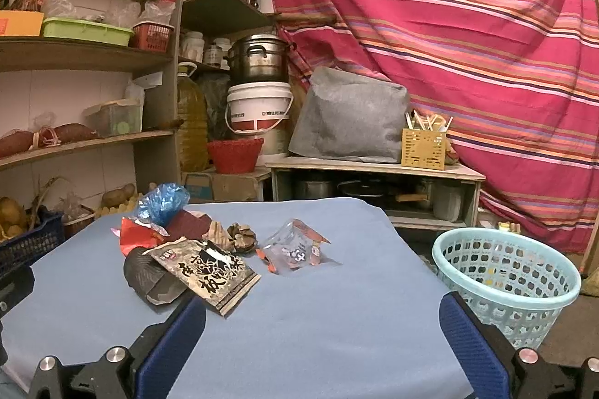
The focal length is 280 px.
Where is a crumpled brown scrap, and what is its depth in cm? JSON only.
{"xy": [242, 238], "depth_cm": 42.6}
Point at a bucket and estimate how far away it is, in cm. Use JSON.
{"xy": [259, 108], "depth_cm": 114.3}
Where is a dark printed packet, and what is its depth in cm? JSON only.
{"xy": [210, 271], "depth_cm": 31.3}
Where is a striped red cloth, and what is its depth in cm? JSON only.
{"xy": [457, 40], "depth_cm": 101.5}
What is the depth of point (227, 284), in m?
0.308
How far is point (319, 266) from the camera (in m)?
0.395
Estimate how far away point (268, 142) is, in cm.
120.6
